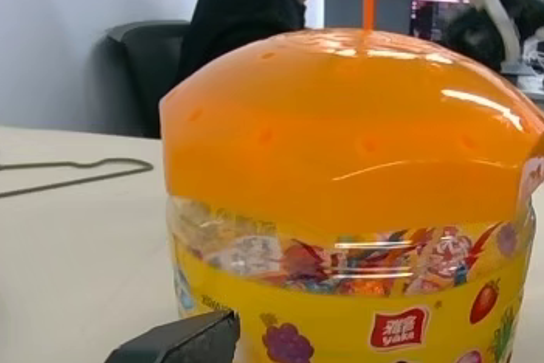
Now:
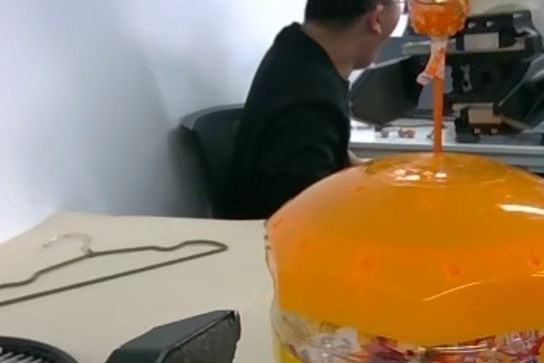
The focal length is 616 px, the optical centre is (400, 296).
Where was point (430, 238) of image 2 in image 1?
[344, 109]
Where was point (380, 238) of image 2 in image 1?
[285, 107]
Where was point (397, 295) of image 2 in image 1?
[302, 174]
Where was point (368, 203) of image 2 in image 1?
[275, 71]
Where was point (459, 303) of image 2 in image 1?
[375, 186]
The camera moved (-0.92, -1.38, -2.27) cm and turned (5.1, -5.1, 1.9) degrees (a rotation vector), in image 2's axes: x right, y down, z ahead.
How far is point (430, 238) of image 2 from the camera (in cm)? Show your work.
Same point in image 1: (344, 109)
Lens distortion: small
With the camera's turn undone = (344, 109) rotated by (-5.1, 5.1, -1.9) degrees = (395, 169)
Parallax in y = 169 − 238 = -69 px
Pixels from centre = 169 − 296 = -127 px
Depth = (focal length × move down − pixels from centre × move ahead) / parallax = (616 × (-1.38) − (-127) × (-2.27)) / (-69) = (-850.08 − 288.29) / (-69) = -1138.37 / (-69) = 16.5 cm
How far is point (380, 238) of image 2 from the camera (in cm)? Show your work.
Same point in image 1: (285, 107)
Lens distortion: small
With the camera's turn undone = (285, 107) rotated by (-5.1, 5.1, -1.9) degrees = (338, 170)
Parallax in y = 170 − 238 = -68 px
Pixels from centre = 170 − 296 = -126 px
Depth = (focal length × move down − pixels from centre × move ahead) / parallax = (616 × (-1.38) − (-126) × (-2.27)) / (-68) = (-850.08 − 286.02) / (-68) = -1136.1 / (-68) = 16.7 cm
